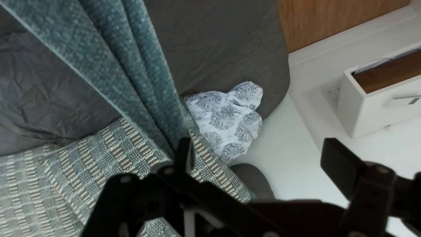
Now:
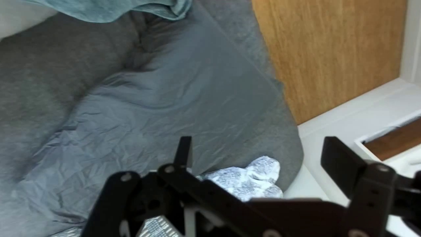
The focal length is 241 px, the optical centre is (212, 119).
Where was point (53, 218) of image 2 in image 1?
[20, 132]
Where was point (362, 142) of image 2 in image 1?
[352, 73]
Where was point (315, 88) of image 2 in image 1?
[315, 10]
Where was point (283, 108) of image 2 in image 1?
[274, 28]
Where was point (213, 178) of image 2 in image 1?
[192, 101]
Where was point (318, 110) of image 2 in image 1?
[313, 37]
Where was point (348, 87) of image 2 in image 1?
[350, 12]
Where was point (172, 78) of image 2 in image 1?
out of view
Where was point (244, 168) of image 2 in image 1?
[226, 92]
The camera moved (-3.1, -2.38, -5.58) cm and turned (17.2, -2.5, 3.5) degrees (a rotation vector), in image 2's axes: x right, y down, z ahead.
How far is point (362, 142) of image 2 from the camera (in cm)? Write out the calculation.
Match in image 1: (352, 73)
Lens distortion: small
Without the rotation = (352, 73) rotated by (-17.2, 2.5, -3.5) degrees = (363, 137)
Disparity in y = 137 − 142 = -5 px, too small to triangulate
Estimated depth ≈ 93.5 cm
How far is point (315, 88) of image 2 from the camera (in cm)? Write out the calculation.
Match in image 1: (315, 10)
Lens distortion: small
Without the rotation = (315, 10) rotated by (-17.2, 2.5, -3.5) degrees = (314, 82)
Disparity in y = 82 − 88 = -6 px, too small to triangulate
Estimated depth ≈ 137.7 cm
